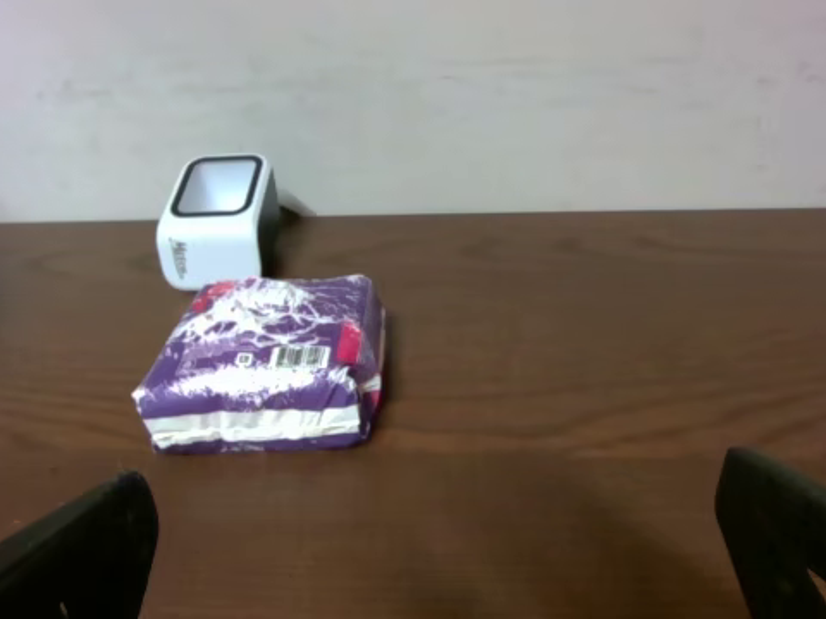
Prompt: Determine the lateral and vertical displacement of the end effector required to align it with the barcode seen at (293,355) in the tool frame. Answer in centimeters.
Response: Left by 7.3 cm / down by 8.2 cm.

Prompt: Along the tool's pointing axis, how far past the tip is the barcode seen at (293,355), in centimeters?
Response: About 20.0 cm.

